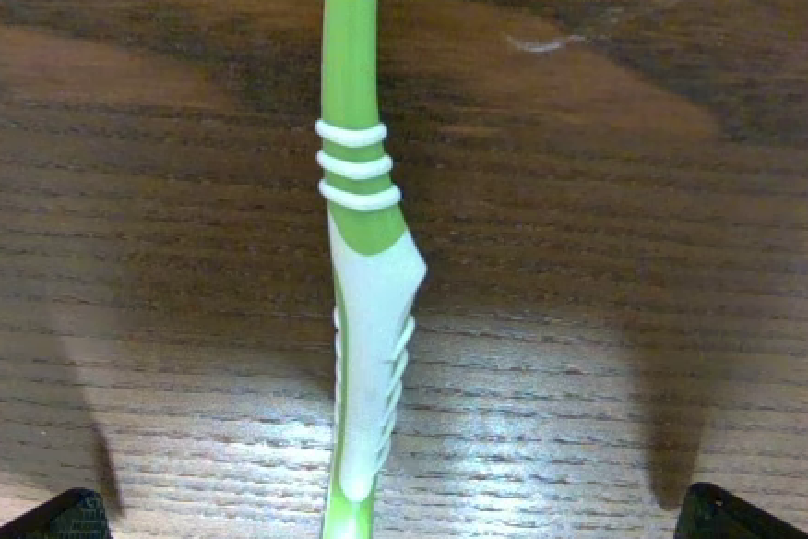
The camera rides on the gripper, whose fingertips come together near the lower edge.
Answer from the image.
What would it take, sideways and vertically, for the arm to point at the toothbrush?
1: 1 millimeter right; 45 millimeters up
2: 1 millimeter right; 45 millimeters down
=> 1
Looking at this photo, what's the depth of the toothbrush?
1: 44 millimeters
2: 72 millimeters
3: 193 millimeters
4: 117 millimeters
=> 2
